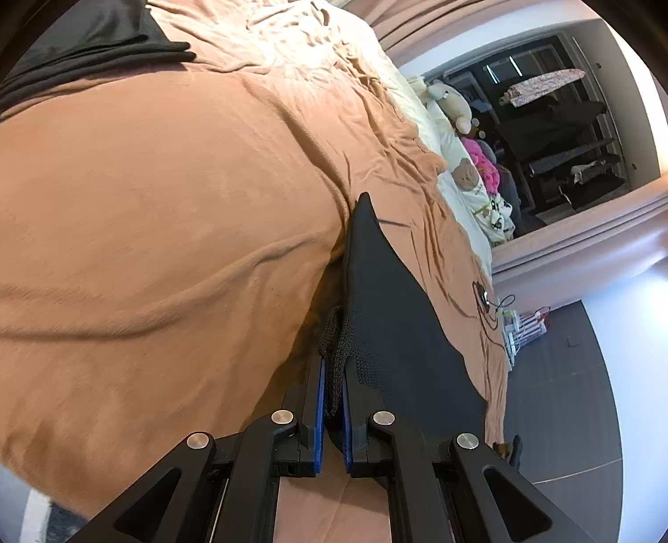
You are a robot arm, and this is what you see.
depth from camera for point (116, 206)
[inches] 4.9
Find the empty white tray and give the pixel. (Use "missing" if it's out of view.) missing
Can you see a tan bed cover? yep
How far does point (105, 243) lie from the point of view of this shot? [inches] 4.5
